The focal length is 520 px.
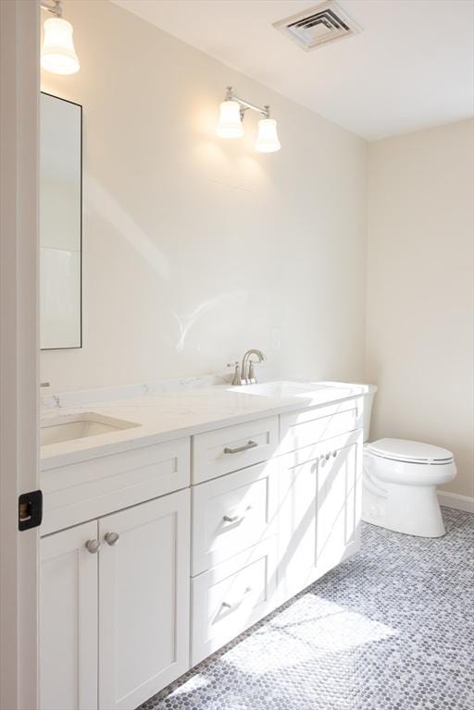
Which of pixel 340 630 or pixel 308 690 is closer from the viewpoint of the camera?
pixel 308 690

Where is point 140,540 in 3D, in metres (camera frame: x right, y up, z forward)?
(-0.26, -0.51, 1.43)

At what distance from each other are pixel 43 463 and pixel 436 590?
189cm

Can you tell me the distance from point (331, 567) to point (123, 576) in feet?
3.93

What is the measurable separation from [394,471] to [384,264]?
1.44 meters

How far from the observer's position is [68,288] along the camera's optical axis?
186 cm

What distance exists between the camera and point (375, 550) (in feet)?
8.79

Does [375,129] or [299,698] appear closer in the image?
[299,698]

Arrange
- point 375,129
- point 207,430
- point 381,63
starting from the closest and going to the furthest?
point 207,430, point 381,63, point 375,129

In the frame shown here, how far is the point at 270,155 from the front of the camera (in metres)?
2.73

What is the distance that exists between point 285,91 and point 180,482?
2.18 m

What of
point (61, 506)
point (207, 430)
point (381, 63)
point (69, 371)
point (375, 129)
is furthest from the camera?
point (375, 129)

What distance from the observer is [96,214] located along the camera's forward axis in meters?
1.94

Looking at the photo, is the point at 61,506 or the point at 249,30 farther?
the point at 249,30

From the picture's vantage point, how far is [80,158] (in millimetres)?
1864

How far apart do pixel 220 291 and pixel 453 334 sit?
5.30 ft

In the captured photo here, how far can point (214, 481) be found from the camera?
1.65m

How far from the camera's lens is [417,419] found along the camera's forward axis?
3430 millimetres

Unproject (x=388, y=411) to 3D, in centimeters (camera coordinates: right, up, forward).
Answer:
(103, -39, 356)

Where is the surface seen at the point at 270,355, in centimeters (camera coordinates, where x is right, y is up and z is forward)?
(18, 0, 279)

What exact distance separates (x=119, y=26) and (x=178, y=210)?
71 cm

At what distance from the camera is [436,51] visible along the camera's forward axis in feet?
7.70

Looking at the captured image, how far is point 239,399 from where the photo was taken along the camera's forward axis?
2023 mm
